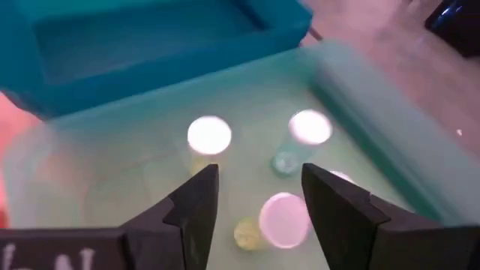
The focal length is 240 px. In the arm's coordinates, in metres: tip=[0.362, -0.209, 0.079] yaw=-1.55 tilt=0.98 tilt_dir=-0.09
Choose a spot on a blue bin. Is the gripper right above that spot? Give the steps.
Blue bin: at (92, 52)
Going straight down, the gripper lands at: (238, 221)
Error right in the image ≈ -0.141 m
Error up in the image ≈ 0.144 m
Image right, in the arm's axes = (cos(yaw), sin(yaw)) = (cos(-1.55), sin(-1.55)) = (0.021, -1.000)
Image up, in the arm's axes = (-sin(yaw), cos(yaw)) = (1.000, 0.021)
Move = error right × image right + error up × image up = -0.141 × (0.021, -1.000) + 0.144 × (1.000, 0.021) = (0.141, 0.144) m
Target = tip + move = (0.362, -0.209) + (0.141, 0.144) = (0.503, -0.065) m
Distance to move = √(0.141² + 0.144²) = 0.202 m
Lined up (within 0.02 m)? 0.202 ≥ 0.02, so no
